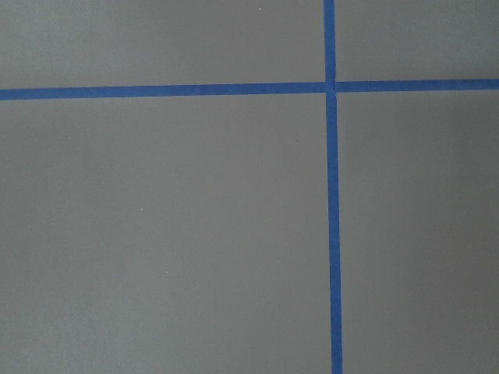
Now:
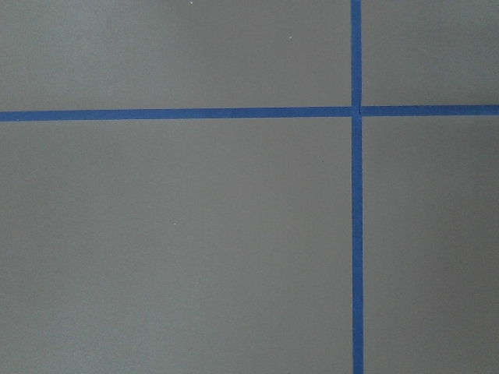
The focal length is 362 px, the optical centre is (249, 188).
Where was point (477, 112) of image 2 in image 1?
[453, 87]
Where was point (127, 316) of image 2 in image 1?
[93, 309]
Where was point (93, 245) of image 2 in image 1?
[54, 235]
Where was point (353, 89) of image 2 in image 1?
[327, 63]
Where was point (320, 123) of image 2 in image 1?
[293, 100]
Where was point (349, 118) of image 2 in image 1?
[323, 95]
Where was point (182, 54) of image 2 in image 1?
[144, 27]
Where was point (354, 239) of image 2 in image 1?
[330, 220]
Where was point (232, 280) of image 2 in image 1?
[205, 267]
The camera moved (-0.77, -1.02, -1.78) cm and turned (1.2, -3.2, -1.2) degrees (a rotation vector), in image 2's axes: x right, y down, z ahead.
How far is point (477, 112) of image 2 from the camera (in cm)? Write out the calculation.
Same point in image 1: (453, 87)
Lens distortion: small
With the camera's turn undone = (453, 87) rotated by (-1.2, 3.2, 1.2) degrees = (481, 96)
Parallax in y = 96 − 112 = -16 px
Pixels from centre = 96 − 188 = -92 px
Depth = (focal length × move down − pixels from centre × move ahead) ÷ parallax = (362 × (-1.02) − (-92) × (-1.78)) ÷ (-16) = (-369.24 − 163.76) ÷ (-16) = -533 ÷ (-16) = 33.3 cm
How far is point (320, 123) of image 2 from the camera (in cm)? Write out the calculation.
Same point in image 1: (293, 100)
Lens distortion: small
With the camera's turn undone = (293, 100) rotated by (-1.2, 3.2, 1.2) degrees = (315, 108)
Parallax in y = 108 − 123 = -15 px
Pixels from centre = 108 − 188 = -80 px
Depth = (focal length × move down − pixels from centre × move ahead) ÷ parallax = (362 × (-1.02) − (-80) × (-1.78)) ÷ (-15) = (-369.24 − 142.4) ÷ (-15) = -511.64 ÷ (-15) = 34.1 cm
